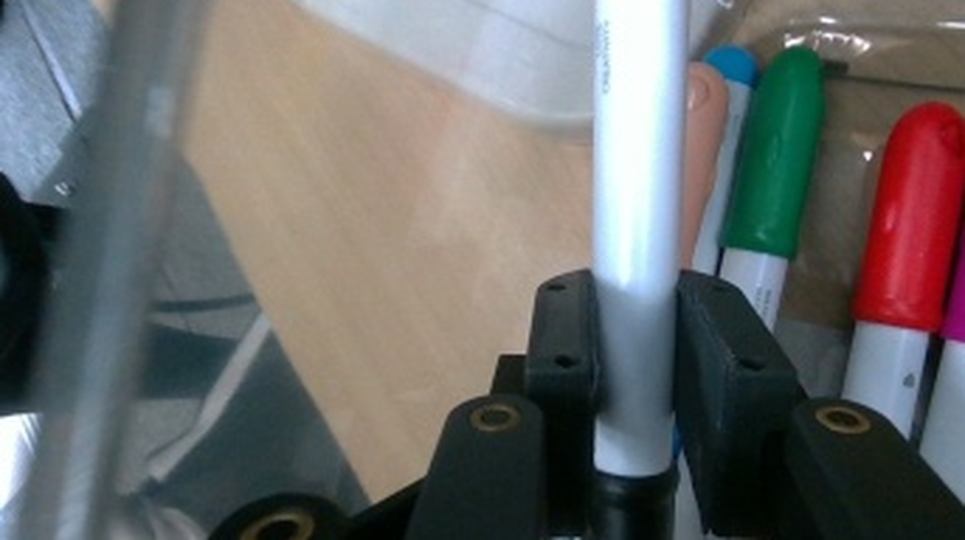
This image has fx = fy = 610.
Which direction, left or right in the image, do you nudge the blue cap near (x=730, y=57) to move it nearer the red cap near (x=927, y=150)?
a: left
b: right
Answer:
b
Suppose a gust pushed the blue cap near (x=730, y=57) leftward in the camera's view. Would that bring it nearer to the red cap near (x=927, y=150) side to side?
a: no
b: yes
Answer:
a
